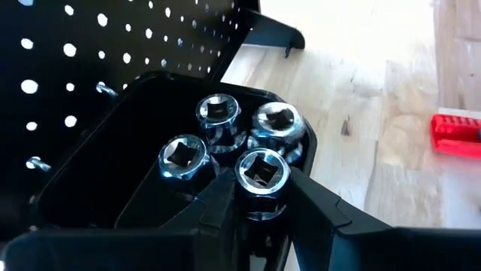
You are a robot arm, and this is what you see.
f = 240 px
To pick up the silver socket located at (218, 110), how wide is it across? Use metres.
0.019
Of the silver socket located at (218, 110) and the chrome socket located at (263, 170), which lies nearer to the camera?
chrome socket
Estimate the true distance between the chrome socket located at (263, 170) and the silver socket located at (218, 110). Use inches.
1.6
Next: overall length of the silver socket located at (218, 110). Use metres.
0.031
